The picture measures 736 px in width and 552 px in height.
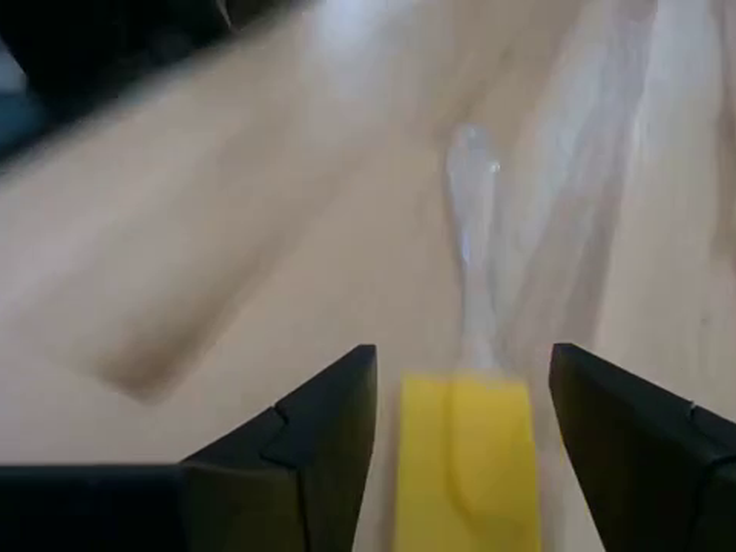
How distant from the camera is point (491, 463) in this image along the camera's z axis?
111 millimetres

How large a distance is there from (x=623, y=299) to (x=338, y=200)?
100 millimetres

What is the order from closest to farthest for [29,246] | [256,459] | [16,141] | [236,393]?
[256,459] → [236,393] → [29,246] → [16,141]

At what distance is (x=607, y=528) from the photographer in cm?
7.9

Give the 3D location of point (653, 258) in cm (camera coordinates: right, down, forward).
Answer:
(9.9, -0.6, 16.3)

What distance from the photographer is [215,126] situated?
0.200 metres

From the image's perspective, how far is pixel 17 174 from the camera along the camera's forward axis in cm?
17.6

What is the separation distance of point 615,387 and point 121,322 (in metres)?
0.122

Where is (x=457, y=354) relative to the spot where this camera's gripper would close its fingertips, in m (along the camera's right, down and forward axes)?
(0.004, 0.002, 0.028)

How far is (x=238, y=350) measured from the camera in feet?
0.439

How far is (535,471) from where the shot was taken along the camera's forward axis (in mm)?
111

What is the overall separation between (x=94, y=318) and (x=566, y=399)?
0.121 meters

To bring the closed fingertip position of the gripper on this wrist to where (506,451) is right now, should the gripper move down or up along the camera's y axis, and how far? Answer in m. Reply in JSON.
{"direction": "down", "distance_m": 0.022}

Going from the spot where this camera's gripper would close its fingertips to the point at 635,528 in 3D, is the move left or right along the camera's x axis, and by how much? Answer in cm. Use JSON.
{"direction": "right", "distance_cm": 1.9}

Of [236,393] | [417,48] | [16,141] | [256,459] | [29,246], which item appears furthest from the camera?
[417,48]

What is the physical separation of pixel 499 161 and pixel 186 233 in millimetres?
119

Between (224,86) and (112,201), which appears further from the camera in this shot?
(224,86)

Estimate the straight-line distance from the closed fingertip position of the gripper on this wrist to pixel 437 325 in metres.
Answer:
0.034

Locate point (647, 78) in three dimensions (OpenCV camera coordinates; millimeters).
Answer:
(149, -105, 251)

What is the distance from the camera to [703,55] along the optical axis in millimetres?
277

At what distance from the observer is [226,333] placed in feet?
0.451

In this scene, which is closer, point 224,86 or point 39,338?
point 39,338

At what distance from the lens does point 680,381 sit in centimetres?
13.1

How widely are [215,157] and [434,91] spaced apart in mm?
104

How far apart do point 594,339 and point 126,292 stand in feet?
0.439

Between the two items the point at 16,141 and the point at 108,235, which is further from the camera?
the point at 16,141

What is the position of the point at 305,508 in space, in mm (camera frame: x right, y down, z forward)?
(-7, 28, 61)
